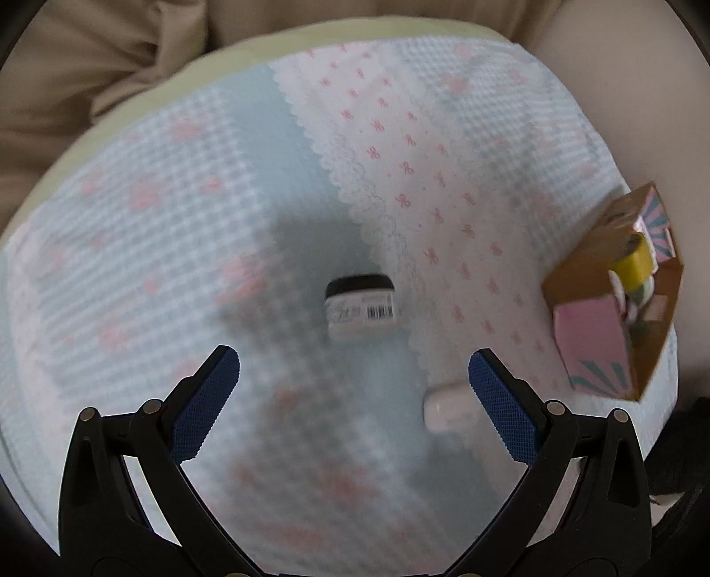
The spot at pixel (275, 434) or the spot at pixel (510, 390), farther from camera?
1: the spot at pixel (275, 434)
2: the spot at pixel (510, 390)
1
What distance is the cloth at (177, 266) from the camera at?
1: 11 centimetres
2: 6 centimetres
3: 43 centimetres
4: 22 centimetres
4
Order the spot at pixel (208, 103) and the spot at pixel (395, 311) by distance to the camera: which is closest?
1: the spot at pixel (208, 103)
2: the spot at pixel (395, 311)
2
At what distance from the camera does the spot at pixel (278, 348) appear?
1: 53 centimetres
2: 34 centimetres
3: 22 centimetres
3
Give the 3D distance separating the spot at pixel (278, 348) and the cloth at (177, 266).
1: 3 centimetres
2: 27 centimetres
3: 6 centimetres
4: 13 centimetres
4
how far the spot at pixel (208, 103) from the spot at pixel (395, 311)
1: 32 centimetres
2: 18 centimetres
1
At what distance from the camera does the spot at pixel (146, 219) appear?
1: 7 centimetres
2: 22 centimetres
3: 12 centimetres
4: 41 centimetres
2
